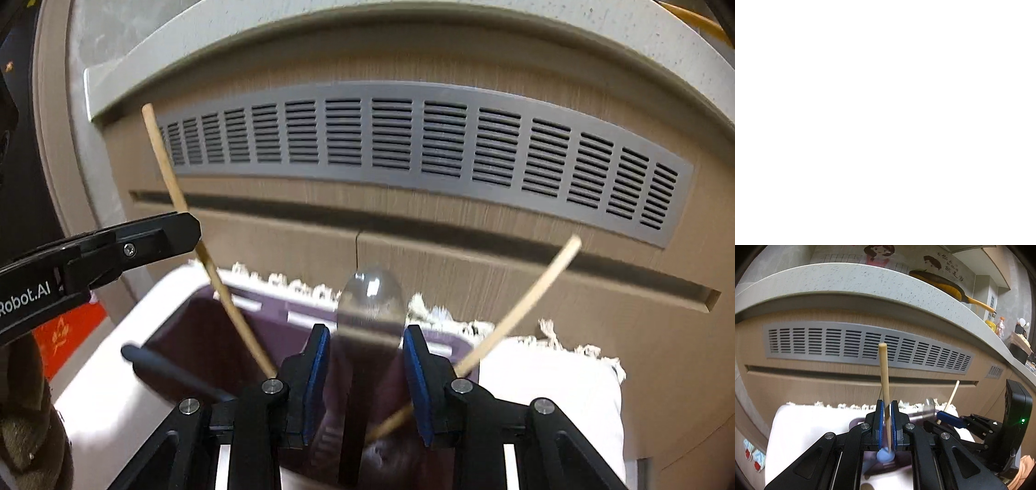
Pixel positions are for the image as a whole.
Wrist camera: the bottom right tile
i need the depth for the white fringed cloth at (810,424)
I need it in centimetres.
The camera is 21.8 cm from the white fringed cloth at (810,424).

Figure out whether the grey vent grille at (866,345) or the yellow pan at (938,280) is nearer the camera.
The grey vent grille, I think.

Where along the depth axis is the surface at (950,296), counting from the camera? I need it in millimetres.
It's 169 mm away.

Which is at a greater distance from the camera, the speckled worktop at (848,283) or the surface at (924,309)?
The surface at (924,309) is further.

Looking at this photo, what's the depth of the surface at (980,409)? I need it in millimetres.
Roughly 619 mm from the viewpoint.

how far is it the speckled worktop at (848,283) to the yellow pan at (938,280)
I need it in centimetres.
My estimate is 40.7 cm.

